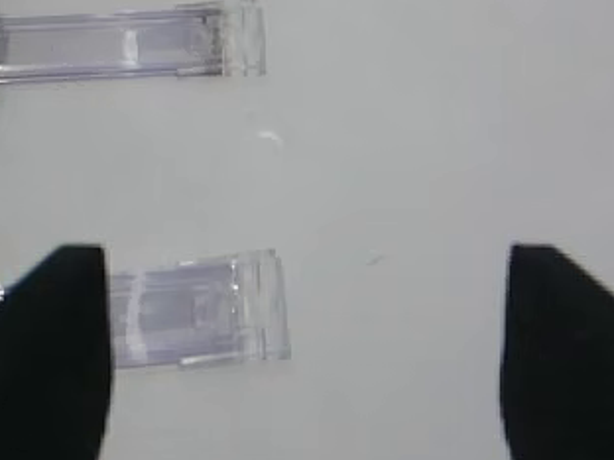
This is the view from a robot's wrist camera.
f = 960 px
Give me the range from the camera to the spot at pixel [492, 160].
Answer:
That's 38.1cm.
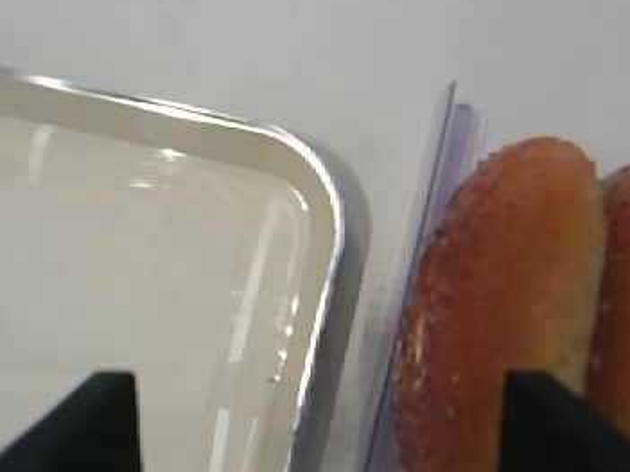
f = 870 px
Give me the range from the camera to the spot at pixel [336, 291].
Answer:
That's 26.3cm.
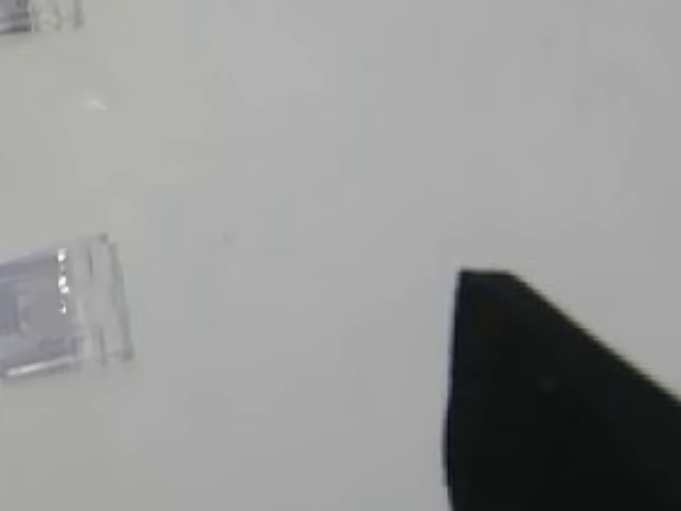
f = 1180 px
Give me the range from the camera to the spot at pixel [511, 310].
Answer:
That's 11.1cm.
